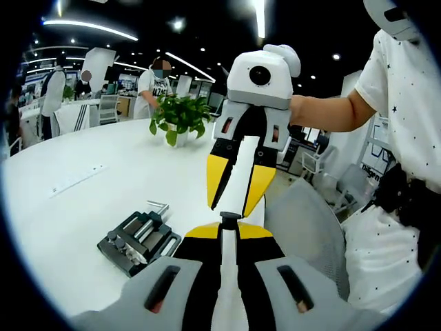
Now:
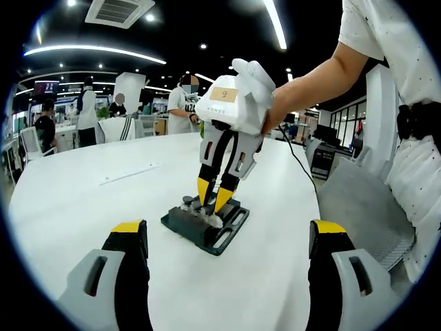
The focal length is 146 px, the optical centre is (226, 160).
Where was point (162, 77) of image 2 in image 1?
[133, 54]
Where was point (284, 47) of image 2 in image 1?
[263, 36]
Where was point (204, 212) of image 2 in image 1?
[127, 250]
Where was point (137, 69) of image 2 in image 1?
[108, 45]
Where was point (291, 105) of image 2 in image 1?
moved
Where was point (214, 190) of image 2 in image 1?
[149, 206]
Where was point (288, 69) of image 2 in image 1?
hidden
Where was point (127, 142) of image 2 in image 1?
[81, 133]
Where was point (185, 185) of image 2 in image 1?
[121, 198]
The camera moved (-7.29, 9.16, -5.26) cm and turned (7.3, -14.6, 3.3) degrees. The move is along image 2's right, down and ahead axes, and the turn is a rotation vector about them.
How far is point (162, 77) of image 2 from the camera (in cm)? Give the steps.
Same point in image 1: (133, 54)
Lens distortion: too large to triangulate
Depth by eye ≈ 493.5 cm
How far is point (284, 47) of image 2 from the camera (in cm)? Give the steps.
Same point in image 1: (263, 36)
Lens distortion: too large to triangulate
Depth by eye ≈ 193.1 cm
